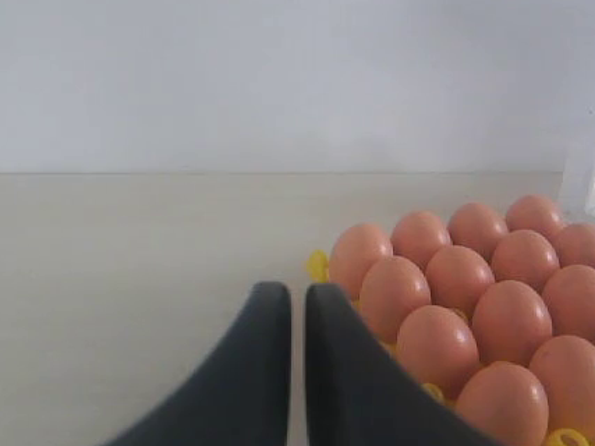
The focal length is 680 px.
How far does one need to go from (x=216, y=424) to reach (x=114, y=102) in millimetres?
609

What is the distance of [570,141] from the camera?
2.272 ft

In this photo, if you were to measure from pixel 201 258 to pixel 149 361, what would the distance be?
12.4 centimetres

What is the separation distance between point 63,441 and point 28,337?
0.099m

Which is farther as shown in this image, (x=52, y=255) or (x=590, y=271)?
(x=52, y=255)

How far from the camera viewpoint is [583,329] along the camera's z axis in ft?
1.236

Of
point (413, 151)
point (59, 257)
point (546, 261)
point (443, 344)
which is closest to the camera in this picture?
point (443, 344)

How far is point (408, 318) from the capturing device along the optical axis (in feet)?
1.205

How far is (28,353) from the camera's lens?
44.5 cm

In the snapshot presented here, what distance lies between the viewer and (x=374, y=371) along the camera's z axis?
0.284 ft

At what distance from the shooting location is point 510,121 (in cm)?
67.7

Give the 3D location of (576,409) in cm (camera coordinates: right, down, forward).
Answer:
(12.8, 8.5, 32.3)

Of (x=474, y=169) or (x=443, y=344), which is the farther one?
(x=474, y=169)

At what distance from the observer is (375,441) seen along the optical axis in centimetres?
7.0

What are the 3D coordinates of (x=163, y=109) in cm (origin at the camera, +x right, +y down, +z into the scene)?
(-12.8, -10.8, 64.9)

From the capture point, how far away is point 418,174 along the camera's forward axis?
27.51 inches

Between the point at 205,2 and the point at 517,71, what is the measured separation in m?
0.301

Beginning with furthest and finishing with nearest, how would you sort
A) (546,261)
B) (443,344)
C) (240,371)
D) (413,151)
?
(413,151) > (546,261) > (443,344) > (240,371)

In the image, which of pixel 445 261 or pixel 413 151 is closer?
pixel 445 261

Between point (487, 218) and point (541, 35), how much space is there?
0.257m

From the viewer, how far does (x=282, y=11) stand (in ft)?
1.964

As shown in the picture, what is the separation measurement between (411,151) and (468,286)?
30.8cm

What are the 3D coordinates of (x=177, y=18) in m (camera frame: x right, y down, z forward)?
(-0.106, -0.181, 0.599)
